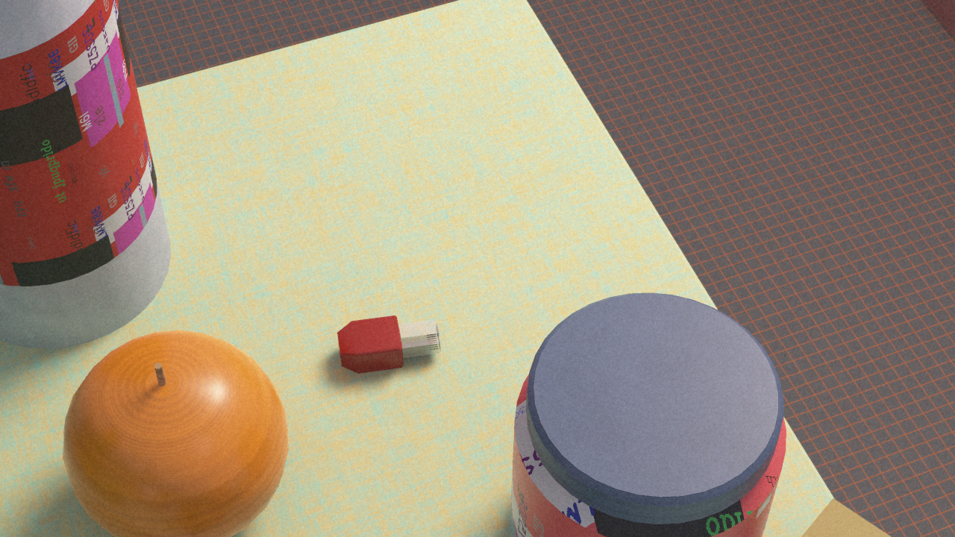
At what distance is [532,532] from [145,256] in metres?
0.199

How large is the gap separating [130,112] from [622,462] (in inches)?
8.84

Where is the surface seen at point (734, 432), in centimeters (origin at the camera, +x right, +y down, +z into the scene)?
(8.0, 5.1, 51.5)

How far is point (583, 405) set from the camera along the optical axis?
0.520m

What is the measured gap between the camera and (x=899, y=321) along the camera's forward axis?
5.889ft

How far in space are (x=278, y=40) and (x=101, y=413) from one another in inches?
60.82

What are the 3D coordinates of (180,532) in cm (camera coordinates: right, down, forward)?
(-9.9, 8.8, 55.6)

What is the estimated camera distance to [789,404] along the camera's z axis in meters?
1.727

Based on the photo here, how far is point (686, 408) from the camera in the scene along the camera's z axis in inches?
20.47

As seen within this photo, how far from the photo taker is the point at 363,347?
635 mm

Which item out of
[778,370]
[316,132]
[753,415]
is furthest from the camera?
[778,370]

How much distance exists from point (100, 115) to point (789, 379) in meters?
1.269

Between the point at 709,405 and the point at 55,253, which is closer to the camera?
the point at 709,405

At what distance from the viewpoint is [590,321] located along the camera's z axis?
21.28 inches

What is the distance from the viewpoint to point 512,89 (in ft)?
2.427

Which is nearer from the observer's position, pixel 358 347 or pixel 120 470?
pixel 120 470

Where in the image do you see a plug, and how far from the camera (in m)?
[385,343], 0.637 m

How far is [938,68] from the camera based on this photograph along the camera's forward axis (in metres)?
2.035
